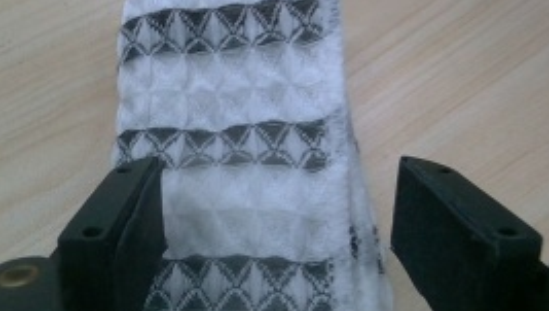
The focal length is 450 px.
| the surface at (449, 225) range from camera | 3.2 inches. |
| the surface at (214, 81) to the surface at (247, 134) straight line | 0.8 inches. |
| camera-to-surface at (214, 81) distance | 5.1 inches. |
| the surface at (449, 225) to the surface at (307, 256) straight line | 1.5 inches. |
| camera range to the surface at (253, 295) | 4.2 inches. |
